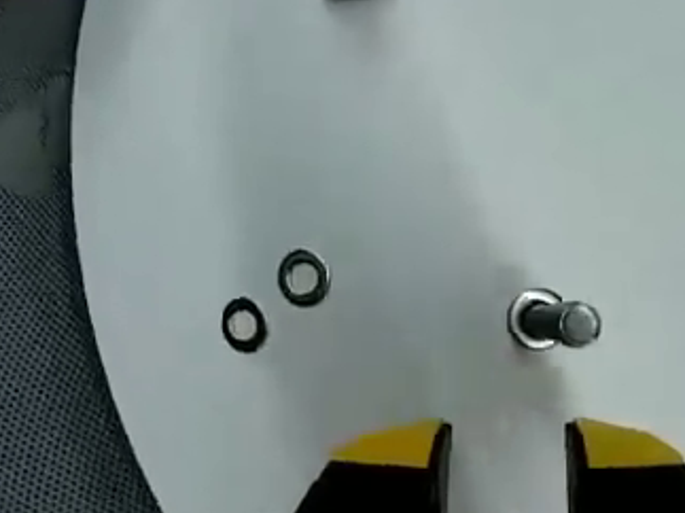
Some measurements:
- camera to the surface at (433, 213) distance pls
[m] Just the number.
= 0.150
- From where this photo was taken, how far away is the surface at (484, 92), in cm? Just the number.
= 15.1
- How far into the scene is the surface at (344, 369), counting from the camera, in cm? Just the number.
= 15.2
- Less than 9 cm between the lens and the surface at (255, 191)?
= no
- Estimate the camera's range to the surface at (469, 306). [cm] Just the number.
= 14.3
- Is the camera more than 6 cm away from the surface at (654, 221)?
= yes
